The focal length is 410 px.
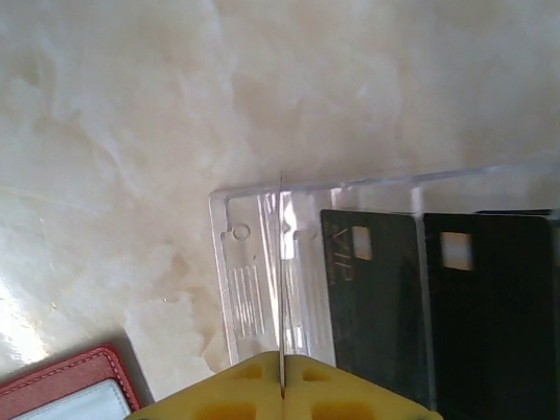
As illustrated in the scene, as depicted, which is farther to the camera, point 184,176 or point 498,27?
point 498,27

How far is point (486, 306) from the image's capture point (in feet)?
0.372

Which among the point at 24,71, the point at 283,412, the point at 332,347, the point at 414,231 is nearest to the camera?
the point at 283,412

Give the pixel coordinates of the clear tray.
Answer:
[228,279]

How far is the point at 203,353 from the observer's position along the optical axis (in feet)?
0.591

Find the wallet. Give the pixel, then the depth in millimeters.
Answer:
[37,413], 163 millimeters

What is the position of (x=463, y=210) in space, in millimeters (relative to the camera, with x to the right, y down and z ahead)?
(88, 0, 197)

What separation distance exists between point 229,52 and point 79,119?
0.066 metres

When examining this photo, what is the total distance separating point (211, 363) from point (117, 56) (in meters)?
0.135

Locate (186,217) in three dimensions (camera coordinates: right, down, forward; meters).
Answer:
(-0.040, 0.003, 0.174)

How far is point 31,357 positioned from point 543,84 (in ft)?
0.868

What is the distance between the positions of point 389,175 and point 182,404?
0.146 m

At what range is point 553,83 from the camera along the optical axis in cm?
20.1

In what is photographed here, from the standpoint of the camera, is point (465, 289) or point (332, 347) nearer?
point (465, 289)

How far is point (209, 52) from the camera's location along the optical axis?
6.74 inches

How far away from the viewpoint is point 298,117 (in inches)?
7.08

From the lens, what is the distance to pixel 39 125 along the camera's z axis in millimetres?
161

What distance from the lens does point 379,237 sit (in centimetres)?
12.8

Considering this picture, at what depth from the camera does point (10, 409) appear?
16.2cm

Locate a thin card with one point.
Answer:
(280, 267)
